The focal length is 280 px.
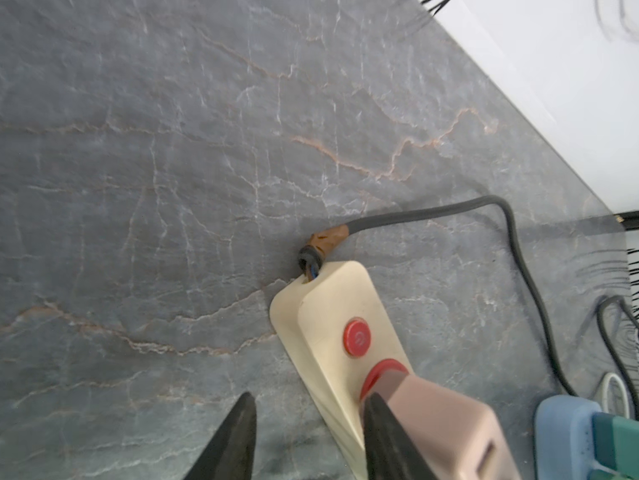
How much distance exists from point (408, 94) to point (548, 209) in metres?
0.268

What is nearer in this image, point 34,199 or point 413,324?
point 34,199

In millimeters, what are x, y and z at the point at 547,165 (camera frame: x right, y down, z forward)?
(300, -91, 381)

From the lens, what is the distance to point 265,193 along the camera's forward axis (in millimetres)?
147

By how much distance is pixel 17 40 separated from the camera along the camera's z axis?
0.325ft

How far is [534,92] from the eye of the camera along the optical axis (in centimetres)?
37.0

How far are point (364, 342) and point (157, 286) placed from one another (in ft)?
0.309

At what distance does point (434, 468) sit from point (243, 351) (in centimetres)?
8.5

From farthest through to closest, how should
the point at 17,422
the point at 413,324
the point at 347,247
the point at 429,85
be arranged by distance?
1. the point at 429,85
2. the point at 413,324
3. the point at 347,247
4. the point at 17,422

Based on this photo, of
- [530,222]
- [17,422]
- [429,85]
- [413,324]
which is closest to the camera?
[17,422]

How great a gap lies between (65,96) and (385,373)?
0.553 feet

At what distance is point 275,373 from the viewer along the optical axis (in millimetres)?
139

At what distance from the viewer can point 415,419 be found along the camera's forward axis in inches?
3.95

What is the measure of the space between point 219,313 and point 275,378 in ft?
0.139

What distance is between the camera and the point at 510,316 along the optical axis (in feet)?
0.912

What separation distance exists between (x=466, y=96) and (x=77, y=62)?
0.299 meters

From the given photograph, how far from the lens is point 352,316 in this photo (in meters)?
0.133

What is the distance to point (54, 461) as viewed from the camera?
92mm

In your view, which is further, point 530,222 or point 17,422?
point 530,222

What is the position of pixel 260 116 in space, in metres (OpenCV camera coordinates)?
(-0.032, -0.062, 0.151)

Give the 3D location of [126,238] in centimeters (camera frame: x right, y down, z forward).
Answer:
(-7.7, 0.0, 11.1)

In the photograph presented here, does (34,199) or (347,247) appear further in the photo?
(347,247)

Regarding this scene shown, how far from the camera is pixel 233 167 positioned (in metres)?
0.139
